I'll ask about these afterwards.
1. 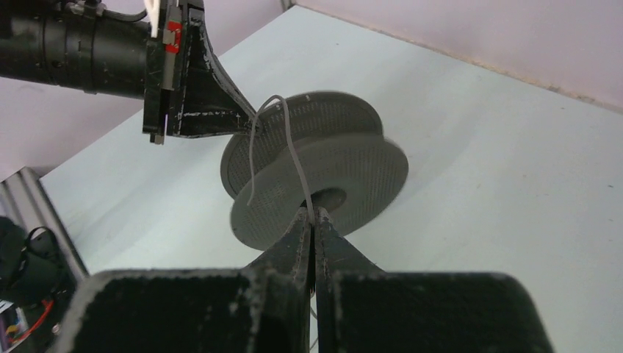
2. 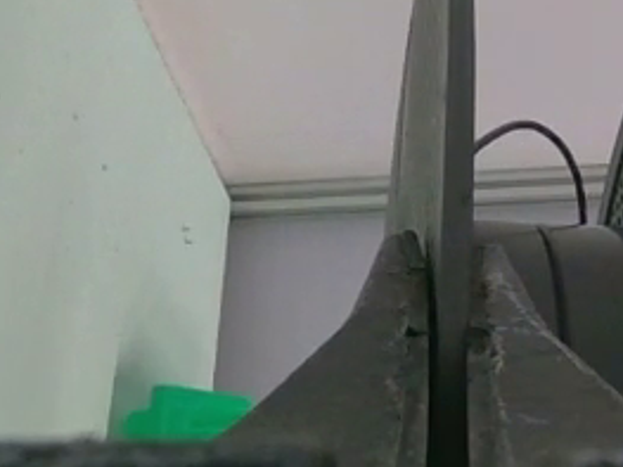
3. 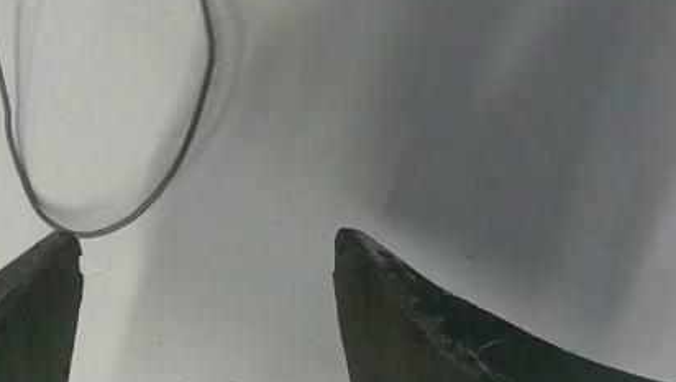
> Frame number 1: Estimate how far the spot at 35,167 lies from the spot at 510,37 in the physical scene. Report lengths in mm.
948
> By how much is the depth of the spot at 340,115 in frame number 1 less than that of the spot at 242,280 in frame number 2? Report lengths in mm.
795
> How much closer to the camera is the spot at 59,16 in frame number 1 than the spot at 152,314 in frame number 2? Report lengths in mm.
584
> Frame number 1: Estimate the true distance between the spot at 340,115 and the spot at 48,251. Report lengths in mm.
527
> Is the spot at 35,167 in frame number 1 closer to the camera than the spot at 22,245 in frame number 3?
No.
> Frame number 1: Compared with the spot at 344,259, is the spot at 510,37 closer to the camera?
No.
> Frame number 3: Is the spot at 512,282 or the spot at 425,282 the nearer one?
spot at 425,282
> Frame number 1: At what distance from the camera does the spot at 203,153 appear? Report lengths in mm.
571
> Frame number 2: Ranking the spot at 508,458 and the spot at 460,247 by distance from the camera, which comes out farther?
spot at 460,247
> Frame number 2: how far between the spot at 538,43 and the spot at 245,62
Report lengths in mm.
249
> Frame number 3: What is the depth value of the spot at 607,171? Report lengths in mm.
146
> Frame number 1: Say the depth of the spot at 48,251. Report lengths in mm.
488
